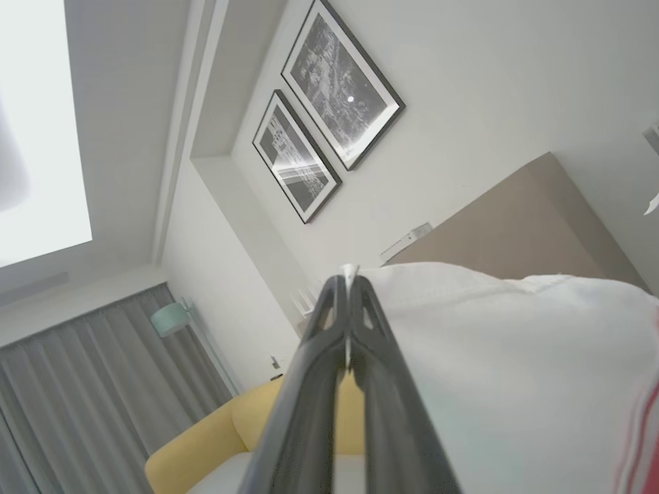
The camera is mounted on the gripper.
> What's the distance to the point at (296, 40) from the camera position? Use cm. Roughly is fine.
approx. 152 cm
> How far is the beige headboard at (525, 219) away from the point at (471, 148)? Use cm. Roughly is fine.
approx. 41 cm
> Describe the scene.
This is a tilted view of a bright, modern room with pale walls, furniture, a lamp and long curtains. Framed pictures hang on the wall, and a gripper at the bottom is in front of a large white cloth.
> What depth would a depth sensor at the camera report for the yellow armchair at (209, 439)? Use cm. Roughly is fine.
approx. 235 cm
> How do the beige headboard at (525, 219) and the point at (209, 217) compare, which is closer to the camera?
the beige headboard at (525, 219)
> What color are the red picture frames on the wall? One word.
Black
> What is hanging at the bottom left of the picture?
Grey curtains
